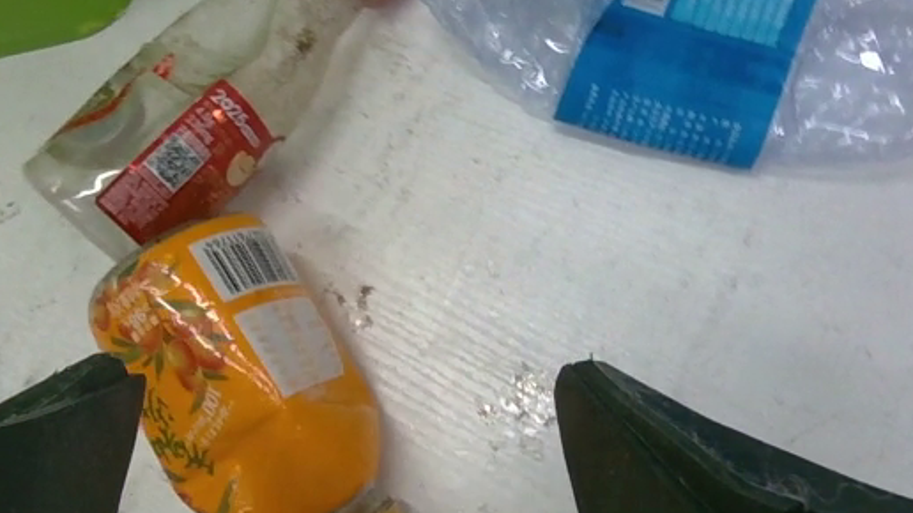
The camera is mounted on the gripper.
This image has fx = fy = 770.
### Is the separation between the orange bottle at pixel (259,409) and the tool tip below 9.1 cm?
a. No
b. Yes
b

